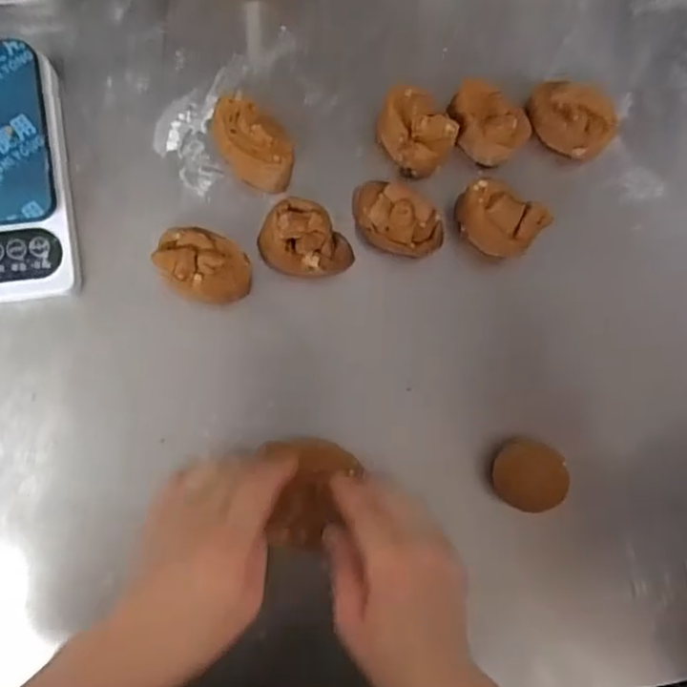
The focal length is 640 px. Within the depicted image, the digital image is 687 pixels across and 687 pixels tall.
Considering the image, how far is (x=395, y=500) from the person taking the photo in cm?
39.3

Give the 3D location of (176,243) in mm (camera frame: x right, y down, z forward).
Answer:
(-112, -67, 428)

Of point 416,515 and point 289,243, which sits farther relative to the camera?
point 289,243

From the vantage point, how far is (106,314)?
0.46m

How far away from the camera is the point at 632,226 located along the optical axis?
0.50 m

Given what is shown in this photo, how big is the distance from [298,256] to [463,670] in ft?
0.89

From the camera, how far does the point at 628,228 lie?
0.50 meters

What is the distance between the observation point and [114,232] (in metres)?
0.46

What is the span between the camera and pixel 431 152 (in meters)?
0.46

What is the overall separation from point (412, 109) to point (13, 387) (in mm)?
343

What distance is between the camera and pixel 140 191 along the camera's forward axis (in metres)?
0.46

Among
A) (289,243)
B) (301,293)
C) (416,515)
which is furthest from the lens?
(301,293)

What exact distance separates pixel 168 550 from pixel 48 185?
25.2 cm

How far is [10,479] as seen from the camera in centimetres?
44.6

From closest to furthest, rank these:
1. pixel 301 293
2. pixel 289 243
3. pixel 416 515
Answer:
pixel 416 515, pixel 289 243, pixel 301 293

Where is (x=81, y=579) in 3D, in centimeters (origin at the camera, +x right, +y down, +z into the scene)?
(-18.1, 16.3, 43.9)

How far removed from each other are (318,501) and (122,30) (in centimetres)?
39.9

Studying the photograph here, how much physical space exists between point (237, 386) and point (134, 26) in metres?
0.30

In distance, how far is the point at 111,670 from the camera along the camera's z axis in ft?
1.06

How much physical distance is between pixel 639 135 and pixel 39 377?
49.5cm

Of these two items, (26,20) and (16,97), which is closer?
(16,97)

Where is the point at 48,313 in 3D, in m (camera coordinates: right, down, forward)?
(-0.208, -0.021, 0.449)

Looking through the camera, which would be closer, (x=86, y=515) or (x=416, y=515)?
(x=416, y=515)
